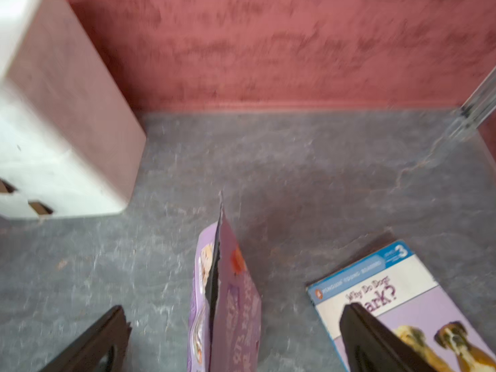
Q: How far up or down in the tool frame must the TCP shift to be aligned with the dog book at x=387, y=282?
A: down 15.2 cm
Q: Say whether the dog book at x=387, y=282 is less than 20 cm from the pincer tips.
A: no
